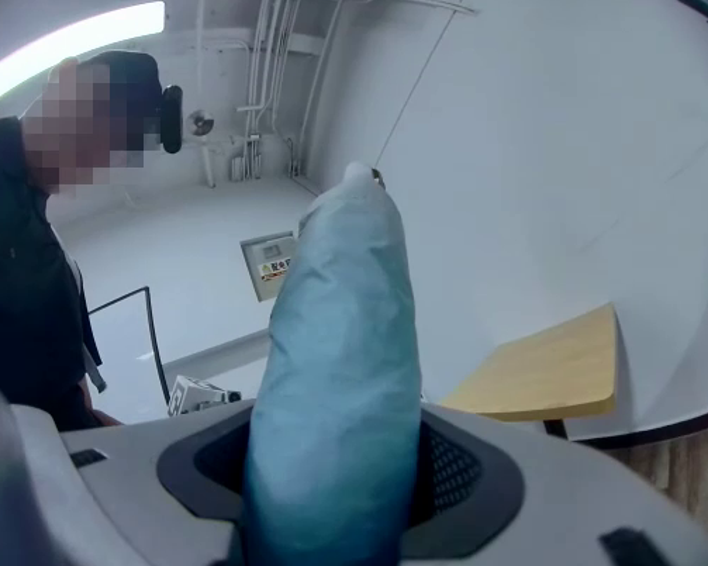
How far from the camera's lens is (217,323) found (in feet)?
3.95

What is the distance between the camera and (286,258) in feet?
5.47

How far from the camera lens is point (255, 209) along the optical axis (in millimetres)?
1758

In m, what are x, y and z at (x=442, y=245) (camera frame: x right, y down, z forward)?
(0.514, -0.218, 1.193)

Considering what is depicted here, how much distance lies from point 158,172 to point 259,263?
4.276 ft

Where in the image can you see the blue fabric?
(334, 404)

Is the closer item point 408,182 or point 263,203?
point 408,182

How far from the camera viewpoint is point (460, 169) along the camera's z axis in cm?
96.0

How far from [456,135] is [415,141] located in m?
0.27

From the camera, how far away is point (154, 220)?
4.473 ft

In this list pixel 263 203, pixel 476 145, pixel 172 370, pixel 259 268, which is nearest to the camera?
pixel 476 145

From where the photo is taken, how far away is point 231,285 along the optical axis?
4.472 feet

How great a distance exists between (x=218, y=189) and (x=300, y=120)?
1.01 metres

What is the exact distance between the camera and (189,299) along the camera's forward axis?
1.20 meters

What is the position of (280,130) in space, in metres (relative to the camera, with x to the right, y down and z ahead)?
(-0.663, -1.444, 1.708)

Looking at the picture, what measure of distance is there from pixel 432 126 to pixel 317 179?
140.1 cm

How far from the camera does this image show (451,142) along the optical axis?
0.95 m

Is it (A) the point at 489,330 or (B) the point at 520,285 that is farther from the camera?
(A) the point at 489,330
